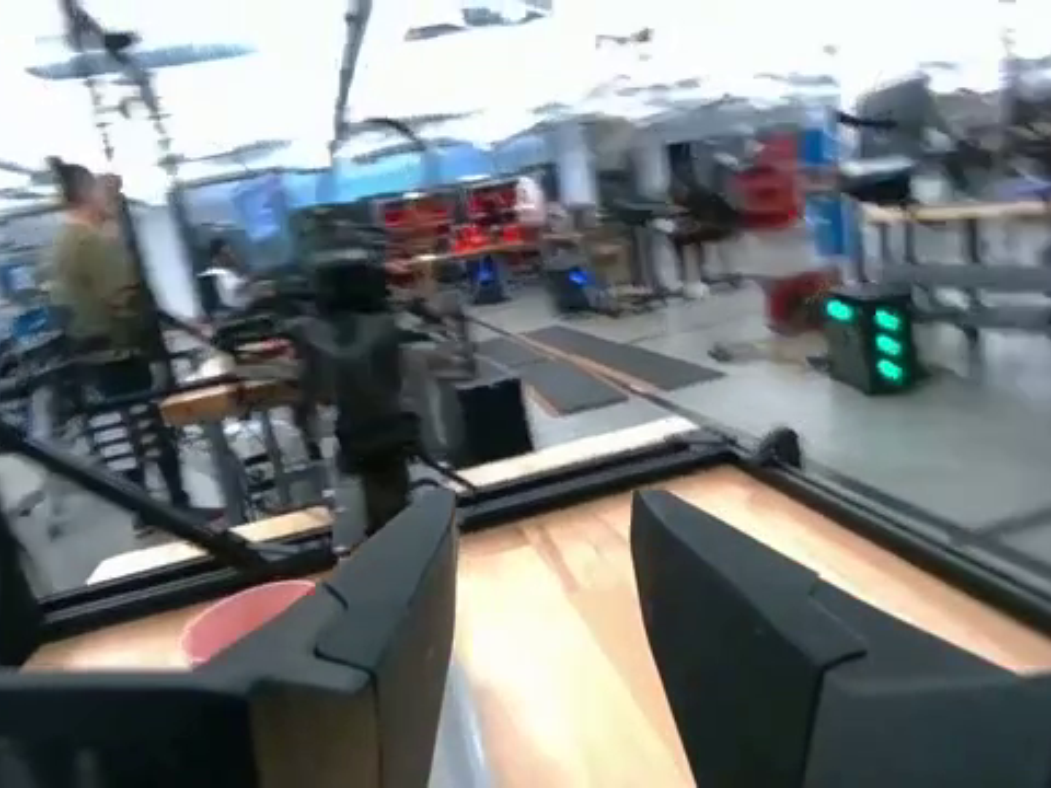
I'm curious how wide the olive shirt at (93,283) is. No need to be exact. Don't use digits.
twenty-six centimetres

what is distance of the olive shirt at (93,283) to the camera
No need to be exact. Don't use digits.
two hundred five centimetres

